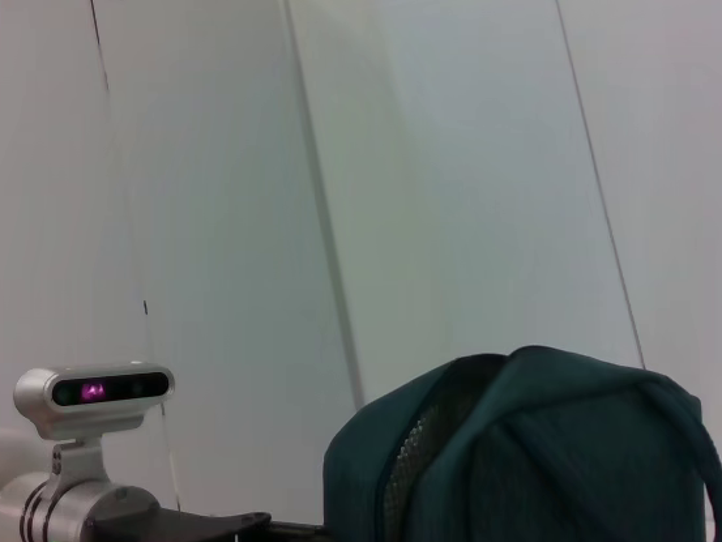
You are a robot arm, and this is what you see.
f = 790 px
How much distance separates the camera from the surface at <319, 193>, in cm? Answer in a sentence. The estimated depth of the surface at <319, 193> from the camera is 133.5cm.
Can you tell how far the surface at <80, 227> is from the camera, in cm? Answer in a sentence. Seen from the camera, the surface at <80, 227> lies at a depth of 125.6cm.
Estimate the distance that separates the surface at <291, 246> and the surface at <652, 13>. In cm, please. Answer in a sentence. The distance separating the surface at <291, 246> and the surface at <652, 13> is roughly 79.1cm.
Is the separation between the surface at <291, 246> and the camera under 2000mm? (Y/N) Y
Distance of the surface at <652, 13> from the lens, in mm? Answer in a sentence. From the lens, the surface at <652, 13> is about 657mm away.
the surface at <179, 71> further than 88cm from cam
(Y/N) Y
